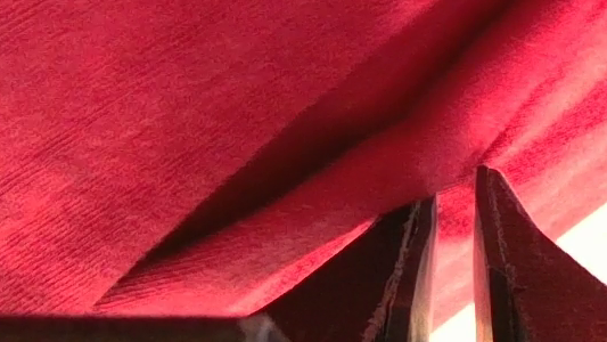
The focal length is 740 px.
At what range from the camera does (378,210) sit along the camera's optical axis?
13.4 centimetres

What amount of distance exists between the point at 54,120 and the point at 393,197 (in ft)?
0.19

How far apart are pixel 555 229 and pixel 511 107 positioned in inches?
3.62

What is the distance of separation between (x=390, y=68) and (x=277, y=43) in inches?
0.86

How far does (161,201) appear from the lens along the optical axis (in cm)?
11.7

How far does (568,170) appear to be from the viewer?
0.17 metres

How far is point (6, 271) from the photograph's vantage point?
11.3 cm

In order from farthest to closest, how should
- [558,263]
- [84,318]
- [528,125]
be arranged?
[528,125] > [558,263] > [84,318]

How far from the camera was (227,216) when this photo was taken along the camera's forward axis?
129 mm

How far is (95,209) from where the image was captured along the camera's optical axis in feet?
0.37

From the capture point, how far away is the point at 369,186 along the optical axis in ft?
0.42

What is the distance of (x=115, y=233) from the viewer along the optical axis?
0.12 m

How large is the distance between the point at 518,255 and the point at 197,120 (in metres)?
0.05

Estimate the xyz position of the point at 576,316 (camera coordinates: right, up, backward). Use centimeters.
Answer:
(2.8, -1.5, -7.4)

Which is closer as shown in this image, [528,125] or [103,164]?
[103,164]

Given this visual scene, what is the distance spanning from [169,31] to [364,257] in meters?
0.04

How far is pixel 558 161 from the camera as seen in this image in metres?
0.16

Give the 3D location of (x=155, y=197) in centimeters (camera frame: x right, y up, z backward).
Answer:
(-2.1, -0.4, -11.6)

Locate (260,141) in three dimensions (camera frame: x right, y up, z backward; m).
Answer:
(-0.006, 0.005, -0.117)

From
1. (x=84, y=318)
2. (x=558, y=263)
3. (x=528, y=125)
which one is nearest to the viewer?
(x=84, y=318)

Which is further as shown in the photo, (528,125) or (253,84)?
(528,125)

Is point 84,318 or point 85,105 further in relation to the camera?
point 85,105
